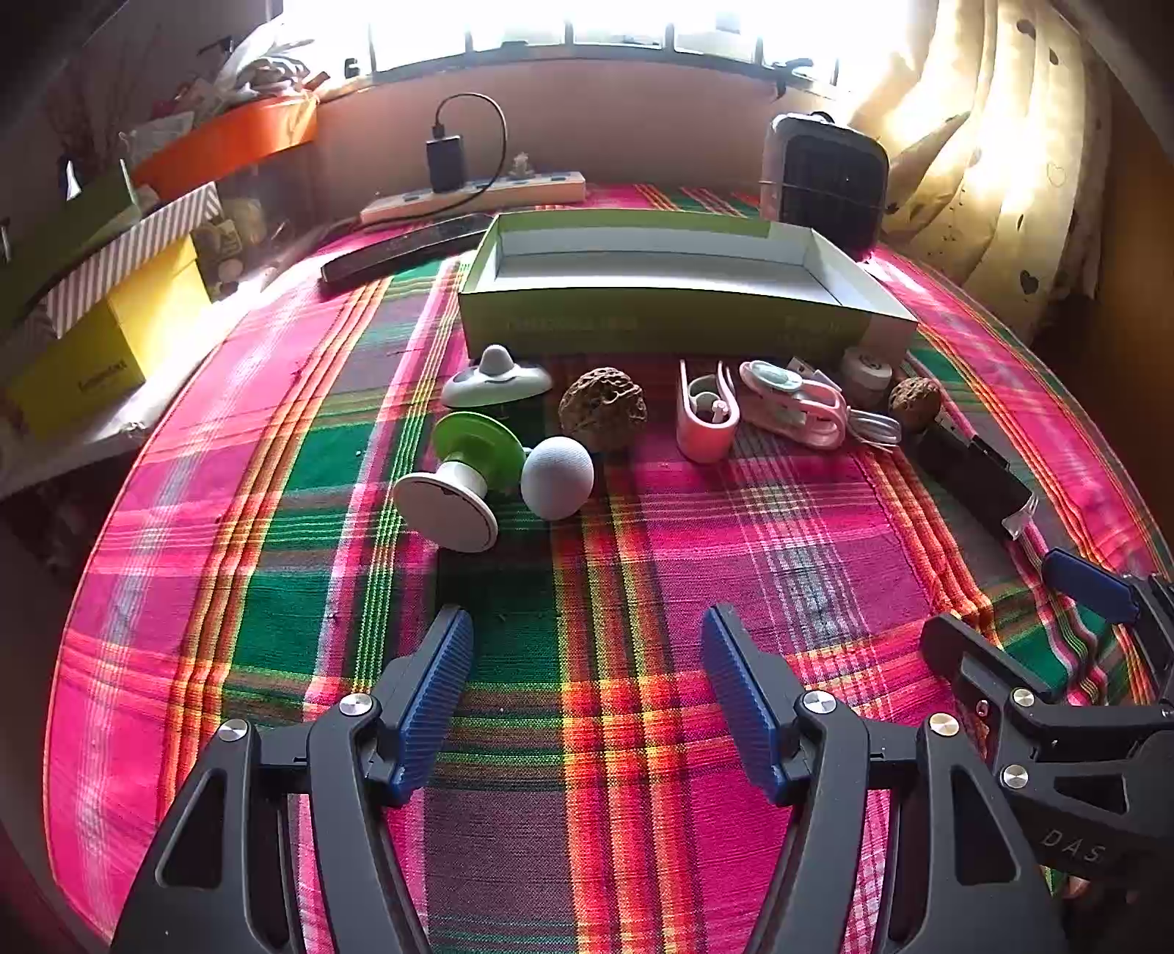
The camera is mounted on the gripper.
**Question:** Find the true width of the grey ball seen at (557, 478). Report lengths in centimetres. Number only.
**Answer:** 2.6

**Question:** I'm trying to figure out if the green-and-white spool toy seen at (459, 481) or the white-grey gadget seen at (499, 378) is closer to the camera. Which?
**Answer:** green-and-white spool toy

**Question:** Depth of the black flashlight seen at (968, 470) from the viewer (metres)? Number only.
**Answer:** 0.143

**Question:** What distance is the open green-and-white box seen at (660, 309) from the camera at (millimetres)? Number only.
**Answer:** 188

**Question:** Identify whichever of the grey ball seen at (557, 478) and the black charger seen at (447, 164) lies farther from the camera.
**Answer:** black charger

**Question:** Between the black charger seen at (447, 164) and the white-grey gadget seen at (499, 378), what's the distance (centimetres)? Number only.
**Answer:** 41.0

